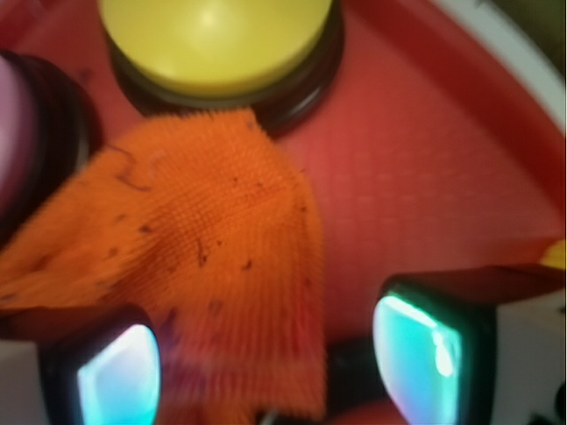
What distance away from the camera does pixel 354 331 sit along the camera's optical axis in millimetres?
104

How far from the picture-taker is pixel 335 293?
0.105 m

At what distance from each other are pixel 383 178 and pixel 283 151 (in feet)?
0.126

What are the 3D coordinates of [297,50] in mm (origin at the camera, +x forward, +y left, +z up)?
(79, -8, 46)

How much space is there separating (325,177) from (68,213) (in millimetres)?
85

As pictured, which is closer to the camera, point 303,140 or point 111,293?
point 111,293

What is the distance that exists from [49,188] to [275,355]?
0.277 feet

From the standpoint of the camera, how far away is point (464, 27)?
10.1 cm

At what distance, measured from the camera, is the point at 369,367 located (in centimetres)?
9.5

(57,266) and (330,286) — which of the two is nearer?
(57,266)

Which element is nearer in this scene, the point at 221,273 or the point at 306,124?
the point at 221,273

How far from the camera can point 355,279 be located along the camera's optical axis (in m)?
0.106

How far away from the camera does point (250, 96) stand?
8.5 centimetres

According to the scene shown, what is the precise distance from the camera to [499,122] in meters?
0.106

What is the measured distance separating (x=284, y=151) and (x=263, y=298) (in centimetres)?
6.0

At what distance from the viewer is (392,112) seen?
0.363ft

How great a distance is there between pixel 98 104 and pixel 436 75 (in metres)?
0.133

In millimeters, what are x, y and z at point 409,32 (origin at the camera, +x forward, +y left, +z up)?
(106, -54, 71)

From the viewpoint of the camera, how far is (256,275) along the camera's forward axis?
0.070 m

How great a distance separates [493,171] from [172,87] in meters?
0.121

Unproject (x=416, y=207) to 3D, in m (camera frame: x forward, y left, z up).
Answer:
(0.108, -0.055, 0.003)
